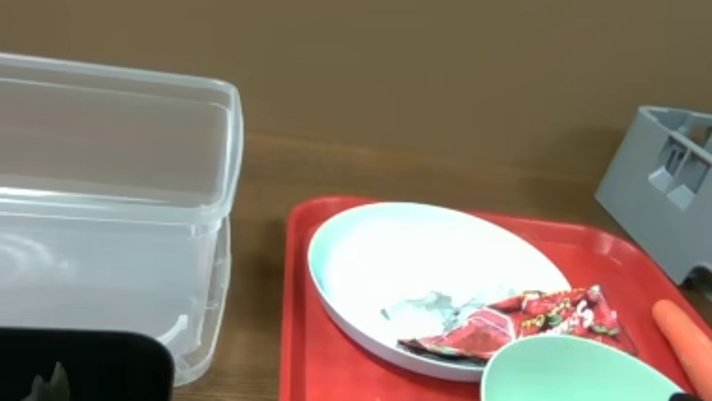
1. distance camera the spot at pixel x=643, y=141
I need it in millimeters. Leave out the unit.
562
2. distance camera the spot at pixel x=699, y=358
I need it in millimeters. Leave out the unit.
373
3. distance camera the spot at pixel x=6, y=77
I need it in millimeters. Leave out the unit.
400
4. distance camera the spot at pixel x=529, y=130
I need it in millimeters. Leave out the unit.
639
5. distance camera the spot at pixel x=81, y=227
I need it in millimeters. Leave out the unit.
272
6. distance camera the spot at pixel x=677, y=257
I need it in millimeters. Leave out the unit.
500
